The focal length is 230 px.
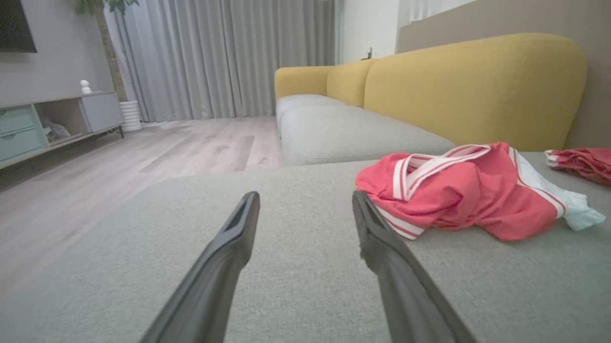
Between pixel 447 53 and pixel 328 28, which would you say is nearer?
pixel 447 53

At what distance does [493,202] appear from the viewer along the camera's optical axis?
0.27 m

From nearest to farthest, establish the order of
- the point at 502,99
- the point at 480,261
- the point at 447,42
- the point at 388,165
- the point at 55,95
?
the point at 480,261
the point at 388,165
the point at 502,99
the point at 447,42
the point at 55,95

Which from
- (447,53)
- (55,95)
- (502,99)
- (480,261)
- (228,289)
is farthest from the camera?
(55,95)

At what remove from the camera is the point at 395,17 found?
1.74 m

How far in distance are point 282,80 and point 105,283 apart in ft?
9.54

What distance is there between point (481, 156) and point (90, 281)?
511 millimetres

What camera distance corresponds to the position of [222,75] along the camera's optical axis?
3.45 metres

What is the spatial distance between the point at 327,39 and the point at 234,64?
145.3cm

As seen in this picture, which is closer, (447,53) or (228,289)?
(228,289)

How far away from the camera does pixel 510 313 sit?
19.0cm

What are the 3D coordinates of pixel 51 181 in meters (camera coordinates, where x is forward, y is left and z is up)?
(1.488, 1.724, 0.002)

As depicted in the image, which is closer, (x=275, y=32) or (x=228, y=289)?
(x=228, y=289)

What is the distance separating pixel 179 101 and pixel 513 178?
13.405 ft

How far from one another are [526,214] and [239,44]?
3874 millimetres

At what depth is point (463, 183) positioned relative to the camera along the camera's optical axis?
256mm

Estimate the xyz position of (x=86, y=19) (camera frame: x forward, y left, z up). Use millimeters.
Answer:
(2449, 2474, 1842)

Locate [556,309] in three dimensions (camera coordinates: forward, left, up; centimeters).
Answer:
(18.9, -22.1, -11.3)

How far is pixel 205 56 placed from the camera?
3.32 meters

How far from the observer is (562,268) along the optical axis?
22.3 centimetres

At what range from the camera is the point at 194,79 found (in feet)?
11.23

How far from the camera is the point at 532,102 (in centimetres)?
64.7

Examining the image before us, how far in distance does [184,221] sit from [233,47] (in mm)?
3723
